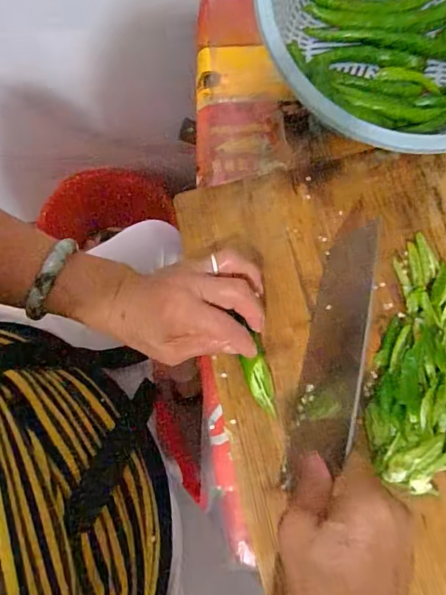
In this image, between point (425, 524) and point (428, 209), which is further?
point (428, 209)

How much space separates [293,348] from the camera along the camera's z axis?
1.286 ft

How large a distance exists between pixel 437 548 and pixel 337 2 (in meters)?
0.518

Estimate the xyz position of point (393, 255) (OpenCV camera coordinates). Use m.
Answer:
(0.158, -0.042, 0.415)

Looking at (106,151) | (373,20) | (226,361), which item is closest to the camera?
(226,361)

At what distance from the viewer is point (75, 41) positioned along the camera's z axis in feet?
2.057

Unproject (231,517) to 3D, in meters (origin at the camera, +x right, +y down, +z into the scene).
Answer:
(0.007, 0.180, 0.386)

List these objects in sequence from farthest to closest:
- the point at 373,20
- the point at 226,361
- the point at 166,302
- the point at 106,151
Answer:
1. the point at 106,151
2. the point at 373,20
3. the point at 226,361
4. the point at 166,302

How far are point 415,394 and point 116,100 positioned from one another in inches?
25.91

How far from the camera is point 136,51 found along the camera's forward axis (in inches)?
25.55

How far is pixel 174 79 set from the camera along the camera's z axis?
0.707 meters

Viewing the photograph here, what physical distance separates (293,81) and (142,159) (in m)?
0.559

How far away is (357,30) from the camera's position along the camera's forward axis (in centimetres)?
46.1

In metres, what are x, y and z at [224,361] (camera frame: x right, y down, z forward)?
(0.001, 0.053, 0.392)

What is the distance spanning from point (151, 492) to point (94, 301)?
170 mm

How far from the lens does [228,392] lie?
1.263 ft

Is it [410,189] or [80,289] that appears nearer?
[80,289]

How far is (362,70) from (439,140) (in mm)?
155

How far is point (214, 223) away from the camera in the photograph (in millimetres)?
421

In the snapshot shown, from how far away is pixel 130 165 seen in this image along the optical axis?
2.895 ft

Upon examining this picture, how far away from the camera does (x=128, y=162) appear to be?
2.878 feet

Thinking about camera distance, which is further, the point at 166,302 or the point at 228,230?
the point at 228,230

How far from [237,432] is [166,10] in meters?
0.551
